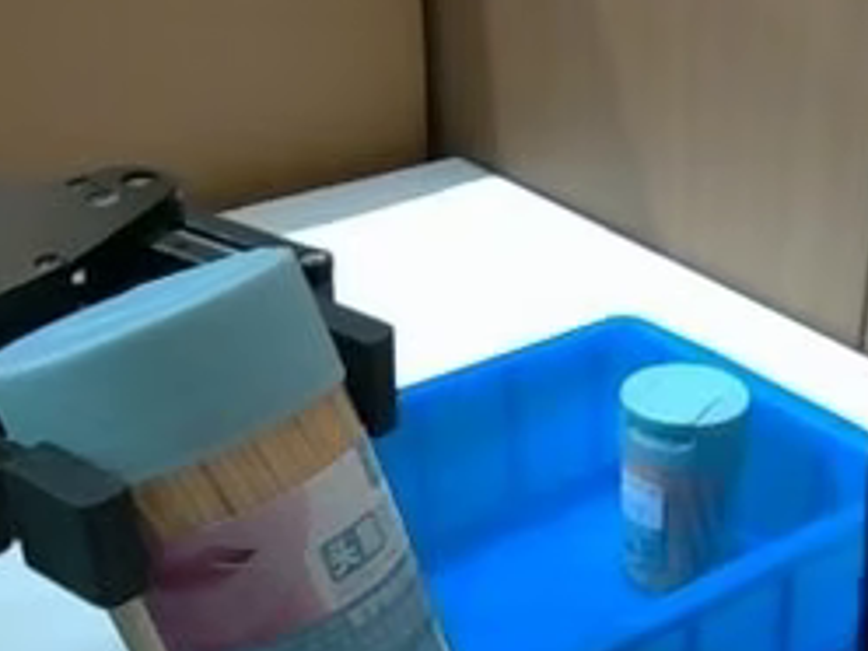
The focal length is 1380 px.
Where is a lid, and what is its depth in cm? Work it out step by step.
Location: (180, 365)
Edge pixels: (14, 437), (318, 311)
Size in pixels = √((318 − 14)² + (437 − 311)²) = 329 px
Real size ≈ 4.5 cm
Distance from the camera = focal length × real size / size in pixels = 1380 × 4.5 / 329 = 18.9 cm
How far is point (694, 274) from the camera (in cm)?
81.1
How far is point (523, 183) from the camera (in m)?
0.911
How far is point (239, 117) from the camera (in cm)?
85.9
